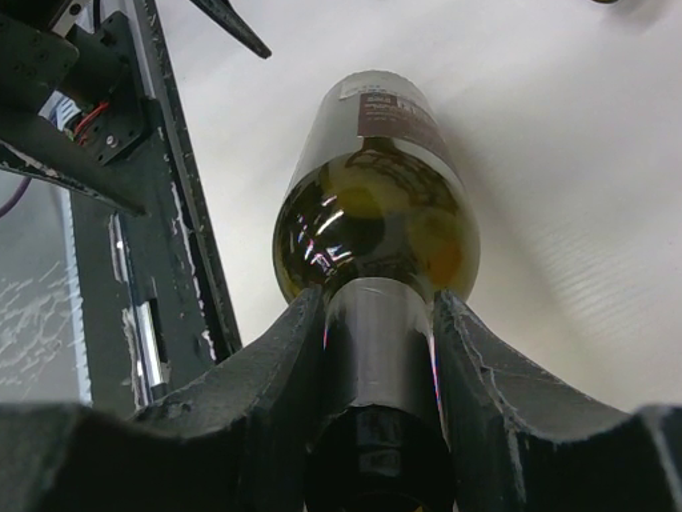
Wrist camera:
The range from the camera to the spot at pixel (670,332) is 260 millimeters.
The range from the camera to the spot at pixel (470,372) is 94 millimeters.
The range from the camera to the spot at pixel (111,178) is 278 millimeters.
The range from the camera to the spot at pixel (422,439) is 103 millimeters.
